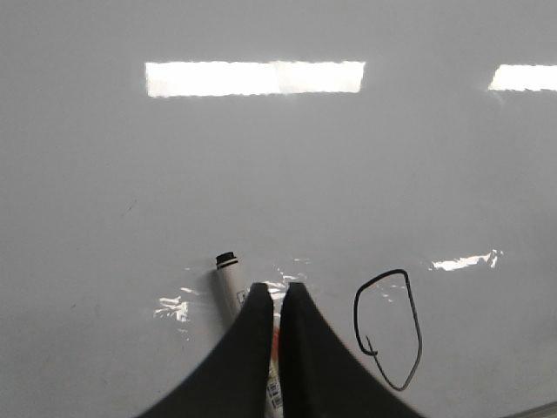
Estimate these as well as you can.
The camera sees the spot at [365, 193] at a depth of 14 inches.
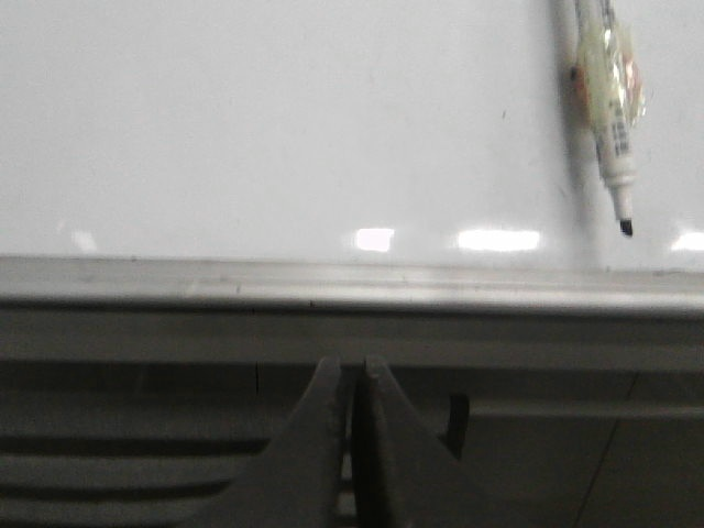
The camera sees the spot at [275, 36] at a depth of 10 inches.
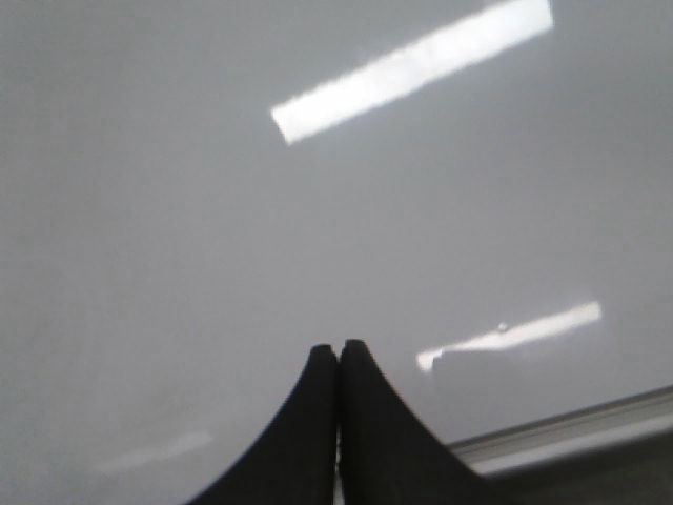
The camera sees the spot at [230, 304] at a depth of 12 inches.
